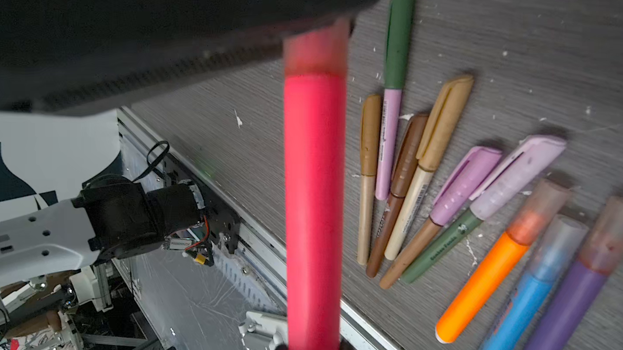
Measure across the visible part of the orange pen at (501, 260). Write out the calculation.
Real size ~ 13.0 cm
Endpoints: (443, 342), (557, 184)
Apparent size = sqrt((557 - 443)**2 + (342 - 184)**2) = 195 px
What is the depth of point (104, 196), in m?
0.336
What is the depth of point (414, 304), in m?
0.246
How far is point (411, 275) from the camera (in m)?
0.231
